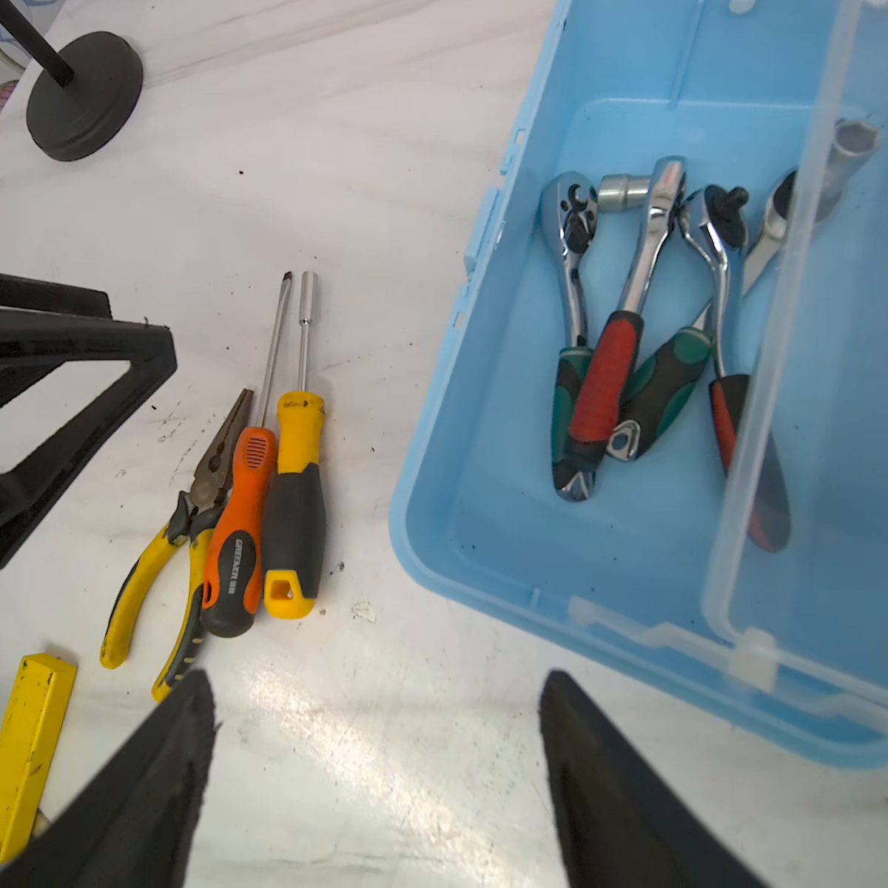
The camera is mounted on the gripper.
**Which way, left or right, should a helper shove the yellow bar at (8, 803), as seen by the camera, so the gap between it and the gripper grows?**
left

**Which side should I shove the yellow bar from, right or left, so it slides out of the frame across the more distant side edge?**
left

